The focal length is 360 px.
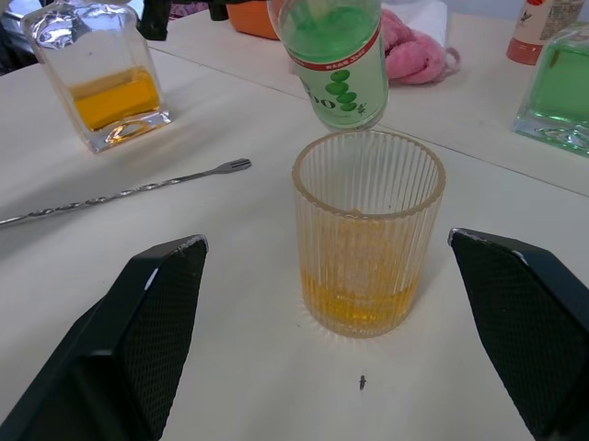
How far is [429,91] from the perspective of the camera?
1.332 feet

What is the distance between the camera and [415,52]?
399 mm

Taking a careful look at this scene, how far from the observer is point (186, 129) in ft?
1.240

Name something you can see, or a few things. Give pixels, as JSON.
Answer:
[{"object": "glass", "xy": [369, 239]}]

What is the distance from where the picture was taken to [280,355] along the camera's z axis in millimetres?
195

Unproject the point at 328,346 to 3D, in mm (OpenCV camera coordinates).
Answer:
(18, 71, 196)

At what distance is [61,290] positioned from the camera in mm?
231

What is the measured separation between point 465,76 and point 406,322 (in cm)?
35.0

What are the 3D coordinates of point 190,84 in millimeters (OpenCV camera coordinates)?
(-131, -166, 456)

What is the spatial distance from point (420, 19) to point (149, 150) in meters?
0.471

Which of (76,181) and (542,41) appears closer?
(76,181)

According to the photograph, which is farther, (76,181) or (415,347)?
(76,181)

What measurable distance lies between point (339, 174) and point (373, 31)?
0.246 feet

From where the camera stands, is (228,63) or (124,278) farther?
(228,63)

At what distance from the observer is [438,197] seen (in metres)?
0.143

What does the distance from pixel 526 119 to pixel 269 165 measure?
9.44 inches

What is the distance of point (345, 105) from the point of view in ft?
0.704

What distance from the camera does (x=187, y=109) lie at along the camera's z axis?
1.344 ft
